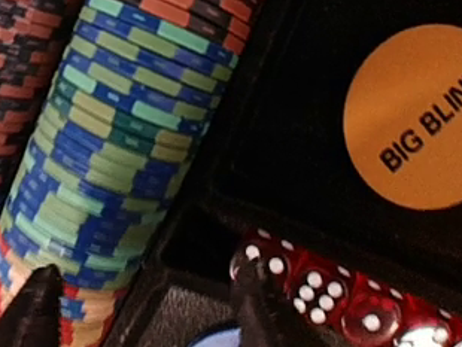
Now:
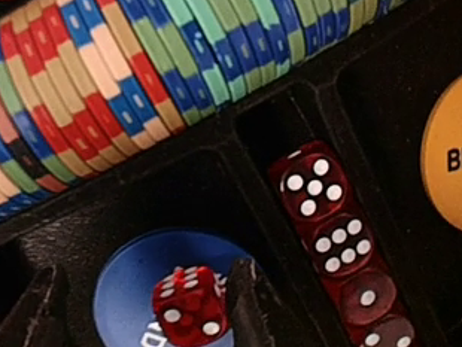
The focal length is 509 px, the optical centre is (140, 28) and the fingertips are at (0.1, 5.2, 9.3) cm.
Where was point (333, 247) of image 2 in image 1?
[308, 304]
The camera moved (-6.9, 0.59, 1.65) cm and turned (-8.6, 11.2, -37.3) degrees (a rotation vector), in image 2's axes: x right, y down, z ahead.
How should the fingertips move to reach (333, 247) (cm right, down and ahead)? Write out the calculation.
In image 1: (308, 304)
Lens distortion: too large to triangulate
Depth ~ 10.5 cm
Right of the camera ~ 4.5 cm
Down from the camera ~ 5.1 cm
Offset = (right, down, depth) - fingertips = (4.5, 5.1, 10.5) - (0.1, 5.2, 9.3) = (4.4, -0.1, 1.2) cm
Is that point where the fingertips would close? maybe
